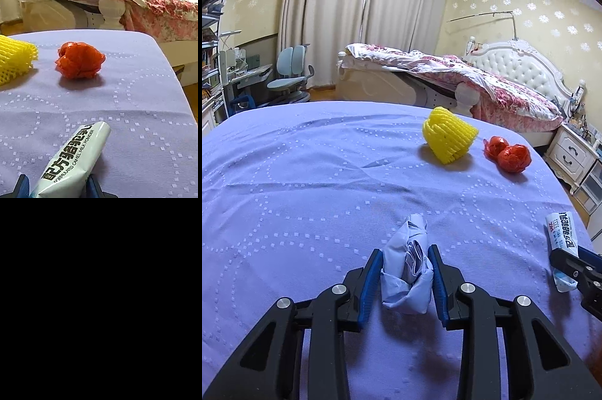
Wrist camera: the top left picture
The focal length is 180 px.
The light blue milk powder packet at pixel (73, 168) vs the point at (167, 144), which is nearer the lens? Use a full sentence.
In the comparison between the light blue milk powder packet at pixel (73, 168) and the point at (167, 144), the closer to the camera is the light blue milk powder packet at pixel (73, 168).
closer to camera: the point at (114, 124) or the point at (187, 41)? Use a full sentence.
When the point at (114, 124) and the point at (187, 41) are compared by distance to the camera, the closer is the point at (114, 124).
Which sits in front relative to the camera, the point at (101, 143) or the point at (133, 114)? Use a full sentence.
Depth-wise, of the point at (101, 143) and the point at (133, 114), the nearer is the point at (101, 143).
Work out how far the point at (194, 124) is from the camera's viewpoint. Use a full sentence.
Along the camera's viewing axis, the point at (194, 124) is 17.3 centimeters out.
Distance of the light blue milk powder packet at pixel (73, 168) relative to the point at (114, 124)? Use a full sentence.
A string stretched from the point at (114, 124) to the light blue milk powder packet at pixel (73, 168) would measure 7.6 centimeters.
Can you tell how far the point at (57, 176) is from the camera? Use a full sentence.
The z-distance from the camera to the point at (57, 176) is 9.5 centimeters.
